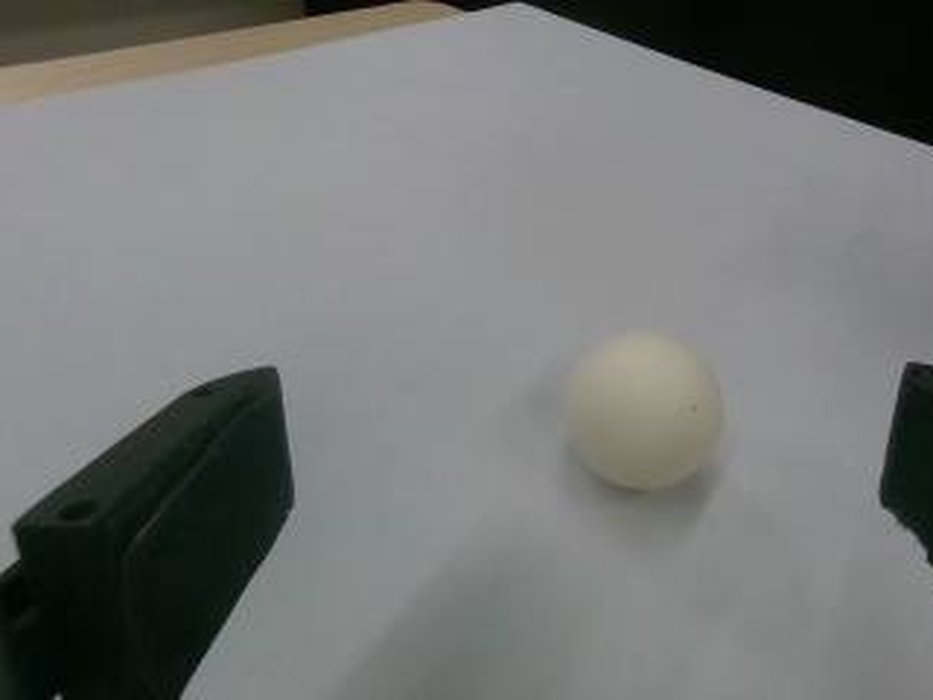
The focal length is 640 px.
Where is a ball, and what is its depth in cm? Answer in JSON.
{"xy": [642, 406], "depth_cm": 14.6}
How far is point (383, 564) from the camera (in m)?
0.146
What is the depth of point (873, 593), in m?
0.156
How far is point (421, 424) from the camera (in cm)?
17.7
